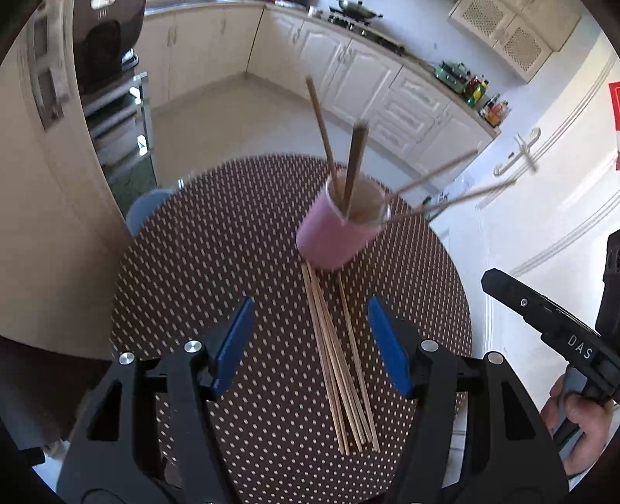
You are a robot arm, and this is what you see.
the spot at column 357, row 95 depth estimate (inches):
60.5
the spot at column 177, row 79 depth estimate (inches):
46.3
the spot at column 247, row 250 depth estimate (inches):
11.6
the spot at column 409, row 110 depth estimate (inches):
56.0
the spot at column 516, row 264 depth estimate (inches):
16.3
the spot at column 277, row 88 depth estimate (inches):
69.6
